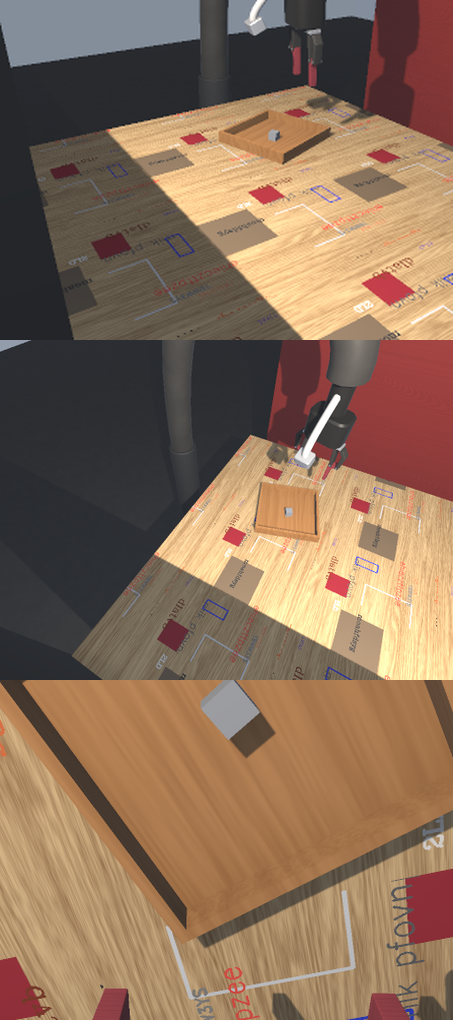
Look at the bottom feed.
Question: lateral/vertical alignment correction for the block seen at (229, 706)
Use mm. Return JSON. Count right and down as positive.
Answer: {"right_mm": -4, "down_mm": -71}

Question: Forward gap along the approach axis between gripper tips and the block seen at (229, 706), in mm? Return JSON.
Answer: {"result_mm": 98}

